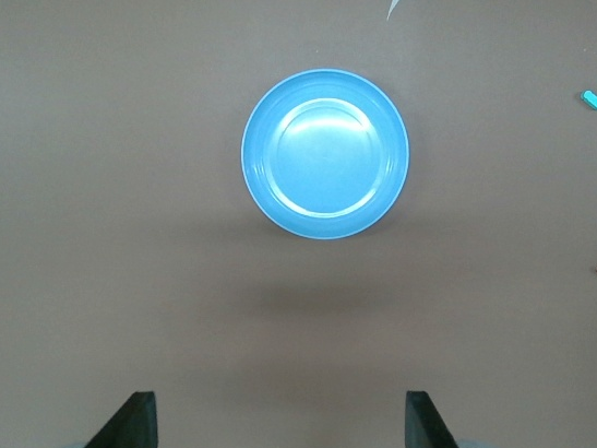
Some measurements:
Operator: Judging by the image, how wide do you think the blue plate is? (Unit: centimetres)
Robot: approximately 19.6cm
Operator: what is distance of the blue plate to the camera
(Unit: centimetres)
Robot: approximately 51.5cm
